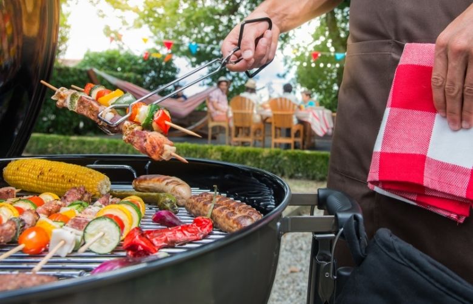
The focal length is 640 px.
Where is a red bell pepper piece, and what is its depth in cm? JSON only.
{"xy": [165, 237], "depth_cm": 90.5}
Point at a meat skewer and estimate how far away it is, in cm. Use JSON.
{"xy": [127, 127], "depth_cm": 106.9}
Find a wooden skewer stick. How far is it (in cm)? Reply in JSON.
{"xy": [166, 122], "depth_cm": 107.9}
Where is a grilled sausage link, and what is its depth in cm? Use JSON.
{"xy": [223, 211], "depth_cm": 98.7}
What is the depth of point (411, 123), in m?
0.926
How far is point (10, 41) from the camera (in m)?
1.070
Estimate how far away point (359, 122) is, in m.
1.058
